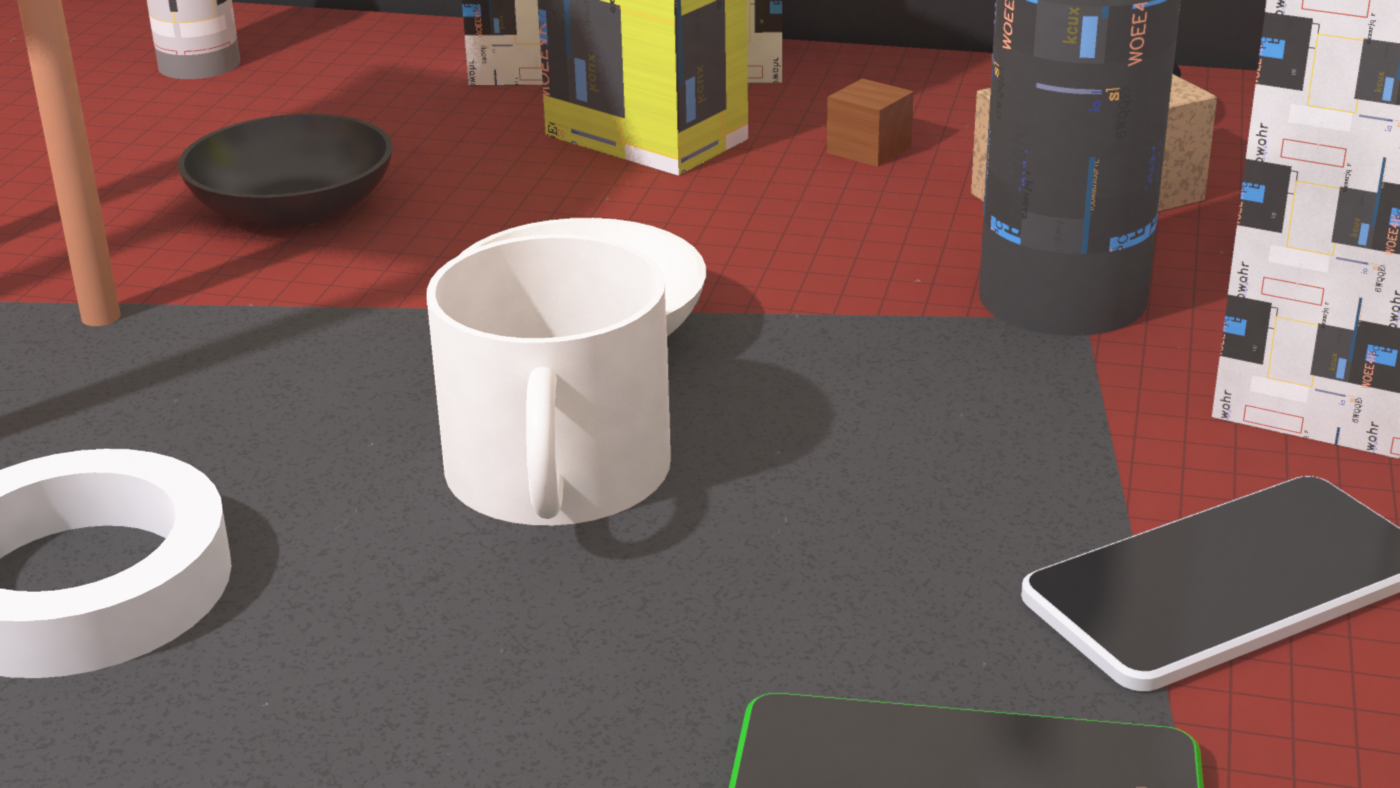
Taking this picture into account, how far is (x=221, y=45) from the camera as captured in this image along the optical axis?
1.15 metres

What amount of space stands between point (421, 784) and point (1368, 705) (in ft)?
1.01

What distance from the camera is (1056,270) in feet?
2.76

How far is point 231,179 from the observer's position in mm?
1000

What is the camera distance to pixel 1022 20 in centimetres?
80.0

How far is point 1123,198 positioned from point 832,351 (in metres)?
0.14

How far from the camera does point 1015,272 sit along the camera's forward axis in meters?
0.85

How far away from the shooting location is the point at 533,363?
0.70 metres

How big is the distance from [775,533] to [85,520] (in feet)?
0.86

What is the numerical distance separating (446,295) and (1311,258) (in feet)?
1.09

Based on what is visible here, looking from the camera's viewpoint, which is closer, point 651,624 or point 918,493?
point 651,624

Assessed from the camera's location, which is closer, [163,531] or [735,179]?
[163,531]

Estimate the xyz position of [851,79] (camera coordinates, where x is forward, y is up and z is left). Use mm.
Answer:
(1130, 182, -88)

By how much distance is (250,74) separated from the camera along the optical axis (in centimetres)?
115.6

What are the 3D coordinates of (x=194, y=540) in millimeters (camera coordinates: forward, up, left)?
(688, -52, 178)

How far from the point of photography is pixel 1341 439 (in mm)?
772

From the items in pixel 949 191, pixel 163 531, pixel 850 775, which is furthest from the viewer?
pixel 949 191

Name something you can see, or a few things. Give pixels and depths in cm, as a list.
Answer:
- block [869, 122]: 101.2 cm
- mug [551, 378]: 69.4 cm
